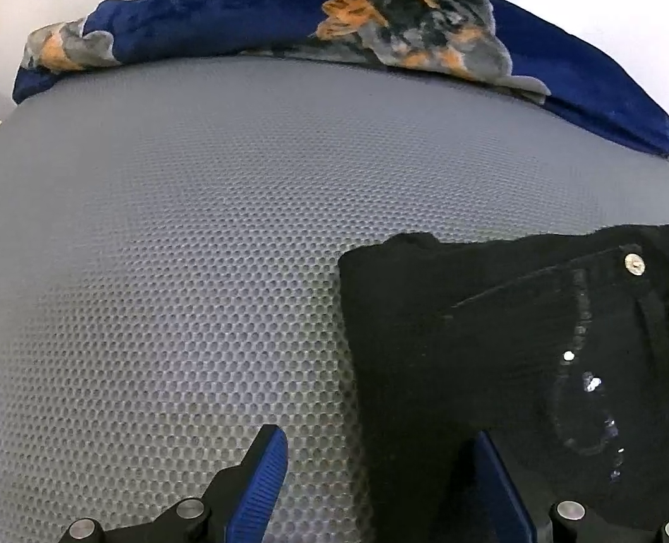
How far does the blue patterned blanket at (251, 24) lie from the point of view of this shot? Report lengths in m. Roughly is fine. Use a full sentence.
From where the picture was taken, the blue patterned blanket at (251, 24) is about 0.36 m away.

If you measured from the camera, would the surface at (130, 219) or the surface at (331, 492) be closer? Use a full sentence.
Of the surface at (130, 219) and the surface at (331, 492), the one in front from the camera's view is the surface at (331, 492).

Find the distance between the black pants at (566, 346) and the camera. Report lengths in m. Roughly is fine. Use a full sentence.
The camera's distance to the black pants at (566, 346) comes out to 0.13 m.

Say the depth of the surface at (332, 395). Report lengths in m. Roughly is fine. Use a full sentence.
From the lens, the surface at (332, 395) is about 0.16 m away.

Determine whether the surface at (125, 509) is positioned farther from the camera than the surface at (205, 343).
No

If I'm looking through this camera, how far away is the surface at (83, 439)? Report lengths in m. Roughly is fine. Use a full sentence.
The z-distance from the camera to the surface at (83, 439) is 0.13 m.

What's the length of the vector from the blue patterned blanket at (251, 24) to the black pants at (566, 346)? Report lengths in m. Roughly is fine. Use a full sentence.
The segment joining the blue patterned blanket at (251, 24) and the black pants at (566, 346) has a length of 0.42 m.

Compute the depth of the surface at (57, 415) in camera coordinates. Report lengths in m. Roughly is fine. Use a full sentence.
The distance between the lens and the surface at (57, 415) is 0.14 m.

